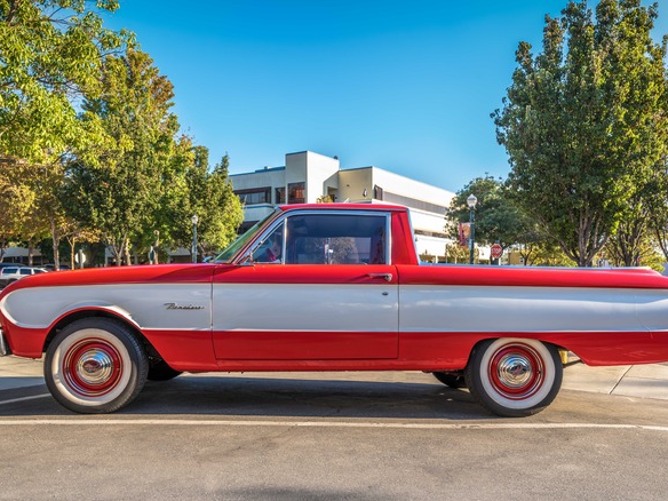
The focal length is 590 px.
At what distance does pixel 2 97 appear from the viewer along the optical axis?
9404 mm

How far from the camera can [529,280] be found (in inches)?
197

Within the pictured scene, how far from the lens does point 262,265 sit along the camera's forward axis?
5.06m

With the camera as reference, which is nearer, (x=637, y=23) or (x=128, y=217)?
(x=637, y=23)

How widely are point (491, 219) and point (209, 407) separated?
4104 centimetres

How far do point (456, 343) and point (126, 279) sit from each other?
290cm

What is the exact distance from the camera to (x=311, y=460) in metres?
3.97

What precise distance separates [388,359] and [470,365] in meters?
0.74

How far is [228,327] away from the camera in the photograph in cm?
499

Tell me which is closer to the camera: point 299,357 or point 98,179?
point 299,357

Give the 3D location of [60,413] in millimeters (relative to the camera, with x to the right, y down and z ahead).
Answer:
(-2446, 1456, 5274)

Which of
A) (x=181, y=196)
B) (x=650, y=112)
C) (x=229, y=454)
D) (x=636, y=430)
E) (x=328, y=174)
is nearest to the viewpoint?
(x=229, y=454)

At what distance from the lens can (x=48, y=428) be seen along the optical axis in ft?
15.7

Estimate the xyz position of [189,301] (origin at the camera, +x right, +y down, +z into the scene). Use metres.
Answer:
(-1.23, 0.43, 5.02)

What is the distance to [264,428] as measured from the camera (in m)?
4.78

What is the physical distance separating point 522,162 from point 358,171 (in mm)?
40777

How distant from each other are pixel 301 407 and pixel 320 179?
179ft

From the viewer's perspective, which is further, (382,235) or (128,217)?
(128,217)

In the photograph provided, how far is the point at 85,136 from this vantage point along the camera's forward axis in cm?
1038

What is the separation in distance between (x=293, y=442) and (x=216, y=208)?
34507mm

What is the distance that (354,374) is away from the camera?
301 inches

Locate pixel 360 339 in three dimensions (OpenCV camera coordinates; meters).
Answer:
(0.23, 0.75, 4.99)

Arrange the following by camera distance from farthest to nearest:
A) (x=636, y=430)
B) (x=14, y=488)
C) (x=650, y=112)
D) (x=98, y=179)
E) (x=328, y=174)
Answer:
1. (x=328, y=174)
2. (x=98, y=179)
3. (x=650, y=112)
4. (x=636, y=430)
5. (x=14, y=488)
